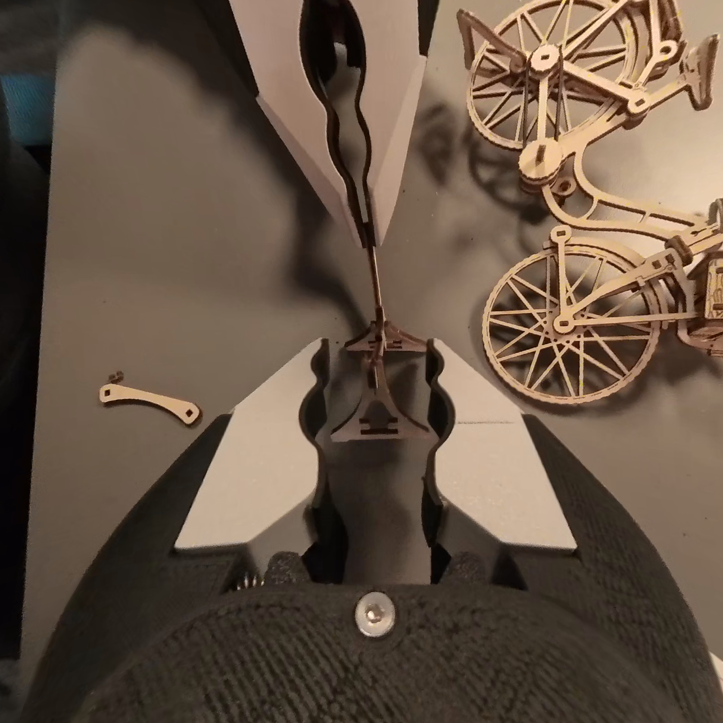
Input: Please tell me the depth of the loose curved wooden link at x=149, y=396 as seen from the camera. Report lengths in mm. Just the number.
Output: 178
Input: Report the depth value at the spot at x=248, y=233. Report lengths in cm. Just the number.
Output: 19.8
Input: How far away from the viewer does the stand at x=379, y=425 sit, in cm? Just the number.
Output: 13.7
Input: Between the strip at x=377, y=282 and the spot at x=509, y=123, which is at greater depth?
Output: spot at x=509, y=123
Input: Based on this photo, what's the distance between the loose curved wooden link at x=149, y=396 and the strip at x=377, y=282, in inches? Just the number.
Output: 5.0
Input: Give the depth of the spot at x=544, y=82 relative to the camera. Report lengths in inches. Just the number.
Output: 5.9
